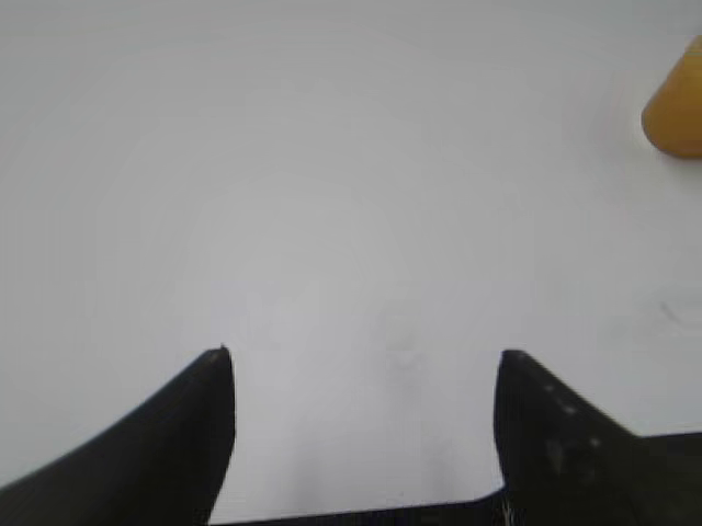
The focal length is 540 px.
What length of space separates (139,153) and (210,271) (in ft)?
0.348

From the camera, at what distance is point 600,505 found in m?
0.071

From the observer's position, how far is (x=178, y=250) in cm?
35.3

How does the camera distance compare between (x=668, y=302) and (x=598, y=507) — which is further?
(x=668, y=302)

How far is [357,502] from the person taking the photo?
11.54 inches

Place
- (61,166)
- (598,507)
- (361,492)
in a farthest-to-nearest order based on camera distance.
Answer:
(61,166)
(361,492)
(598,507)

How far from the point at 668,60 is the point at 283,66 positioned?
288mm

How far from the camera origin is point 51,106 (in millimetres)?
399

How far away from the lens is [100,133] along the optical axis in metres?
0.390

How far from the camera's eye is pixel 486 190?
0.366m

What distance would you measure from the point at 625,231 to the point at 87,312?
1.137 ft

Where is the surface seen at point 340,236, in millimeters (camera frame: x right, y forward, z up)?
(-9, 355, 8)

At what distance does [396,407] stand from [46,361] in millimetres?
211

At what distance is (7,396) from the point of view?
318mm

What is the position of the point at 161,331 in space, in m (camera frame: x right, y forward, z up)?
(-0.118, 0.332, -0.051)

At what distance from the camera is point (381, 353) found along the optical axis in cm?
32.5

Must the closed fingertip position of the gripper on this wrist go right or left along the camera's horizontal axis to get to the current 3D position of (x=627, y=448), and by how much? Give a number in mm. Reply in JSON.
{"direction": "right", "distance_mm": 38}

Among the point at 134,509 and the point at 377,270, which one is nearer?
the point at 134,509

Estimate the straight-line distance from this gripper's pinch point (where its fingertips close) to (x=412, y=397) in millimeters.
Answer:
204

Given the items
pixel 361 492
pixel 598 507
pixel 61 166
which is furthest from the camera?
pixel 61 166

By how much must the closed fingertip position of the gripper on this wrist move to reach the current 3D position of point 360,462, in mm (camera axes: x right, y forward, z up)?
(1, 181, -87)

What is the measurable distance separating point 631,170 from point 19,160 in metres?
0.424

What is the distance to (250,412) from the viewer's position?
31.2cm

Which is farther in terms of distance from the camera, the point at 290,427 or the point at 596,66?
the point at 596,66

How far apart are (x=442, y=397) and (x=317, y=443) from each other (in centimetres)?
7.6

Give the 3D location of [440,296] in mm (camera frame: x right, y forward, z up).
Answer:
(54, 338, -31)

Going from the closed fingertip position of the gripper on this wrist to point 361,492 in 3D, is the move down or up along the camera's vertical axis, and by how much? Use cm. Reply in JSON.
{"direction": "down", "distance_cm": 10.1}
